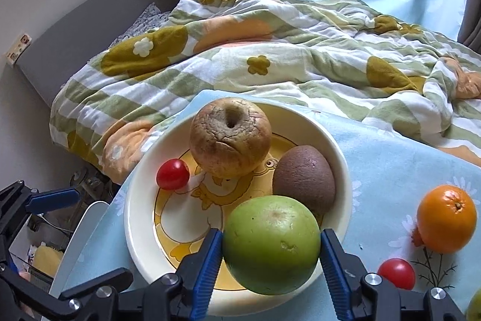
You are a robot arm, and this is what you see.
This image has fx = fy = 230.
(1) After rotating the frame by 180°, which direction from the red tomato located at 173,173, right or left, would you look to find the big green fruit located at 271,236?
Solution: left
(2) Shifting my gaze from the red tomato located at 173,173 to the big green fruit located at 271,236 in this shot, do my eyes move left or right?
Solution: right
